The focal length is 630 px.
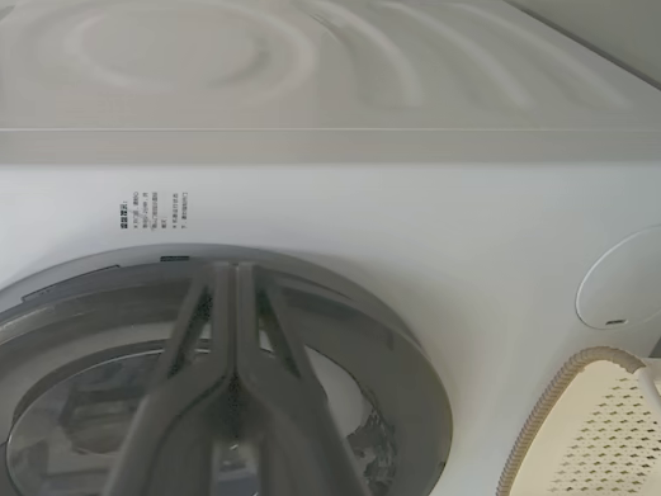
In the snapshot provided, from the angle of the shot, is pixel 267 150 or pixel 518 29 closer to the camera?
pixel 267 150

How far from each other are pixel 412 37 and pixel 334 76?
0.112m

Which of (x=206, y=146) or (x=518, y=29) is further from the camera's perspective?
(x=518, y=29)

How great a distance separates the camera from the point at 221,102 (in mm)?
419

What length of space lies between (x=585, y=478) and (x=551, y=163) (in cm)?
34.2

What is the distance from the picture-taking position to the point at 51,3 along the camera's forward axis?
1.638 feet

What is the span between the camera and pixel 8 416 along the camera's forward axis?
46.4cm

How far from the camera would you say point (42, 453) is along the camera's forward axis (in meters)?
0.507

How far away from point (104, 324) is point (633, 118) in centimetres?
39.7

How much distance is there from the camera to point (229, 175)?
0.383 meters

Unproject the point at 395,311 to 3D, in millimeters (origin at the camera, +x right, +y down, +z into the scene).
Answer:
(41, 44, 458)

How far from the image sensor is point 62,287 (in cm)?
37.4

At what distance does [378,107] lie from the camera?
44.2 cm

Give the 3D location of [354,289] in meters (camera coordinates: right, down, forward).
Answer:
(0.013, 0.028, 0.433)

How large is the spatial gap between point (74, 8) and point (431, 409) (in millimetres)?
445

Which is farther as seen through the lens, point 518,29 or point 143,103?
point 518,29

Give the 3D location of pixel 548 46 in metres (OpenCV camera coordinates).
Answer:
(0.187, -0.177, 0.568)

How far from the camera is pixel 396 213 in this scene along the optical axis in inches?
17.03

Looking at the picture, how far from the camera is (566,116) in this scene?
0.469 meters

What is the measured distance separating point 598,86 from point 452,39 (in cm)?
11.8

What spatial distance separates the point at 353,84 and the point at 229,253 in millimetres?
161
